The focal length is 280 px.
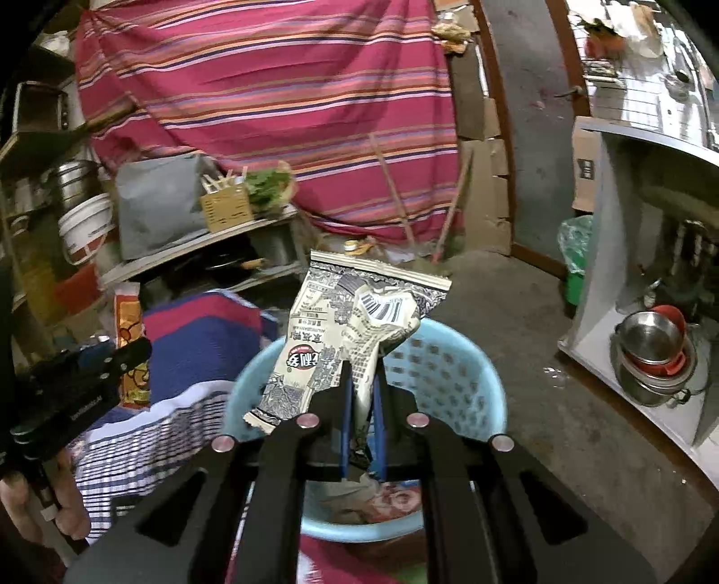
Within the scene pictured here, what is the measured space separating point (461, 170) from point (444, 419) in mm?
1491

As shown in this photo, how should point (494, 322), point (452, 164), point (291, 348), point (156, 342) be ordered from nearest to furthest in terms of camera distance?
point (291, 348), point (156, 342), point (494, 322), point (452, 164)

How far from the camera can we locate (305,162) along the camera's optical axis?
115.5cm

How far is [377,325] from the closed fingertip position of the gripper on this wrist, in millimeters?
24

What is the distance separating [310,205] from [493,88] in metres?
1.204

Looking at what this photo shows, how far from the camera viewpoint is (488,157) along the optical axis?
132.8 cm

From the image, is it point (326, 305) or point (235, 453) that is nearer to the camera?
point (235, 453)

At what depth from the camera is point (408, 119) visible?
3.973 feet

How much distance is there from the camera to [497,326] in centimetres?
101.5

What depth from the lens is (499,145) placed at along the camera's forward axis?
48.30 inches

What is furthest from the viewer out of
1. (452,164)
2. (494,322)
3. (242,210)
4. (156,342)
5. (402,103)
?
(452,164)

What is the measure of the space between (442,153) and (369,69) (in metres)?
0.608

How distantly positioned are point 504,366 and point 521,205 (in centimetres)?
95.2

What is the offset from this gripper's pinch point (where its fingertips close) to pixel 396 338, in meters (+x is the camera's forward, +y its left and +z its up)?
(0.001, -0.016, 0.016)

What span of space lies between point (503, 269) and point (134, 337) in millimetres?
1575

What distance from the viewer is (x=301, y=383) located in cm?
13.8

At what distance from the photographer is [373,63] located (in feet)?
3.290

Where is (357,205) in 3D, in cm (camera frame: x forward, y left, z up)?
(131.6, 1.6, 44.2)

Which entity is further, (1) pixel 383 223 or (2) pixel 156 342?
(1) pixel 383 223

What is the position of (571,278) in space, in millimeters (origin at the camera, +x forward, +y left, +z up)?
(764, -740, 58)

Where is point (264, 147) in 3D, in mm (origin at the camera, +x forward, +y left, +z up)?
(1036, 423, 646)

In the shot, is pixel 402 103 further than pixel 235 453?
Yes

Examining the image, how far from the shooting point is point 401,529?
0.120 m

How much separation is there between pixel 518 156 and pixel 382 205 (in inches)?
31.76

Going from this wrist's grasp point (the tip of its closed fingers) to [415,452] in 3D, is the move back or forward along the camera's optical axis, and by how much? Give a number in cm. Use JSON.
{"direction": "back", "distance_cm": 6.1}

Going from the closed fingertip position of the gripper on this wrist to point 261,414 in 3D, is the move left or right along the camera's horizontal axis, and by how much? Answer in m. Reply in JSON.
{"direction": "left", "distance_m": 0.055}

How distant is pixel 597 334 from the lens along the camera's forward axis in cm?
64.5
